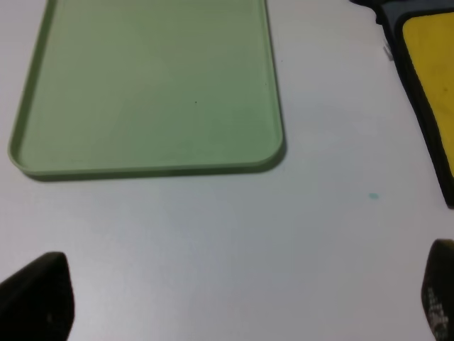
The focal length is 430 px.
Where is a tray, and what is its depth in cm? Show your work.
Position in the image: (149, 85)
Edges: (25, 89), (277, 89)
Apparent size = 277 - 25 = 252 px
True size ≈ 26.1 cm
Depth = focal length × true size / apparent size = 430 × 26.1 / 252 = 44.5 cm
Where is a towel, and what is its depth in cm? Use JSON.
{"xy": [430, 64], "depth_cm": 45.7}
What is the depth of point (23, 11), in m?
0.526
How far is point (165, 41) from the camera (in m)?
0.491
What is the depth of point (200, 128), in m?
0.426
